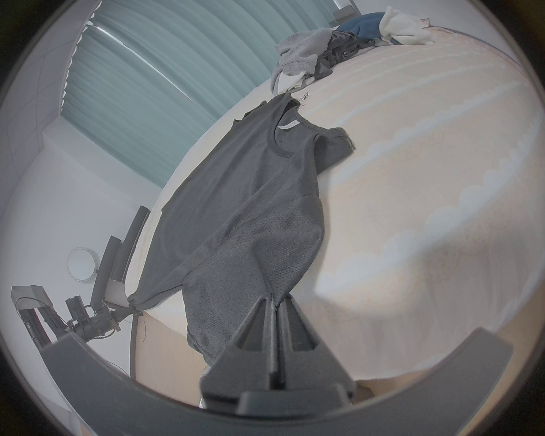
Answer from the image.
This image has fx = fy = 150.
[INFO] camera range to the point at (321, 100): 203 mm.
[INFO] the point at (347, 273) z-depth: 79 mm.
[INFO] the point at (205, 197) range from camera: 265 mm.
[INFO] nearer to lens (the point at (339, 129) / the point at (157, 178)): The point at (339, 129).
[INFO] the point at (188, 224) observed depth: 258 mm.
